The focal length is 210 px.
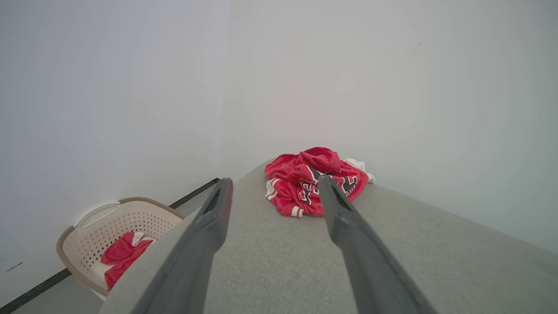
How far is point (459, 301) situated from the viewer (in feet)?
0.85

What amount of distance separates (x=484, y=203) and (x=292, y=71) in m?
0.68

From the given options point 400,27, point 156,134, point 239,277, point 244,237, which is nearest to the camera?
point 239,277

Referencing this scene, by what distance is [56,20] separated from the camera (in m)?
0.40

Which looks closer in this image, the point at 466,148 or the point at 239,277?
the point at 239,277

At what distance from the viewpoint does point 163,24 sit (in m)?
0.58

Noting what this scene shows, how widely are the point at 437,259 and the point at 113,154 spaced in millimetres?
768

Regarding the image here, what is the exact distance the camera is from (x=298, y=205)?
1.203 feet

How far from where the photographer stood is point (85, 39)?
0.45 meters

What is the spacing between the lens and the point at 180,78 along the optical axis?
0.69 meters

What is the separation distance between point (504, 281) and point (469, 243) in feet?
0.23

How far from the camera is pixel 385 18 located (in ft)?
1.72

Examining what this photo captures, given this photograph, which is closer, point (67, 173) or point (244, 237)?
point (244, 237)

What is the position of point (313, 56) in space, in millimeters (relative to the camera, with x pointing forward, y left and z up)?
(624, -99, 274)

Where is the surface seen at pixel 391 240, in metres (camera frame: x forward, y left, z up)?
(0.341, -0.180, -0.145)

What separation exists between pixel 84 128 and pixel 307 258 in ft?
1.95

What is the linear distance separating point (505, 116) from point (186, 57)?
2.928ft

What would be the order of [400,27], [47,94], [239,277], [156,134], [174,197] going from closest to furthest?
[239,277], [47,94], [400,27], [156,134], [174,197]

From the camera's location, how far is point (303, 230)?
34.3 centimetres

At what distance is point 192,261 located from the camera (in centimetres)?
6.2

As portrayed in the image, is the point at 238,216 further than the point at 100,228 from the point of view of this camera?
No

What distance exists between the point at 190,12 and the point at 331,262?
29.43 inches

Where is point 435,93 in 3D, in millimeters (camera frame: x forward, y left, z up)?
(538, -399, 143)
